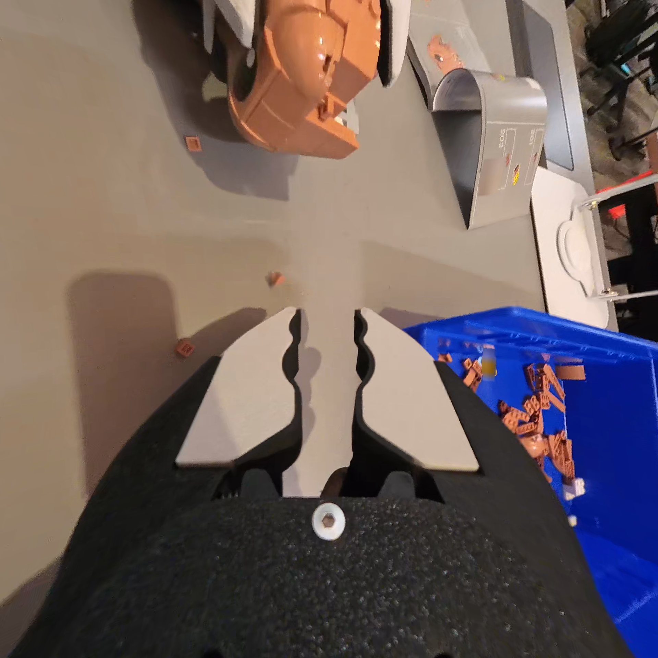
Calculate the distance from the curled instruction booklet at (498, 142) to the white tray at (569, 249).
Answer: 20.0 centimetres
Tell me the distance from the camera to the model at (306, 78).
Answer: 9.9 centimetres
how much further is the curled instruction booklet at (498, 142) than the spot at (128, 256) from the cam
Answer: 11.6 centimetres
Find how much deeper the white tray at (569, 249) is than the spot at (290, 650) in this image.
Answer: 33.6 centimetres
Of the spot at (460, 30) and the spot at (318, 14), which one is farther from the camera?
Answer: the spot at (460, 30)
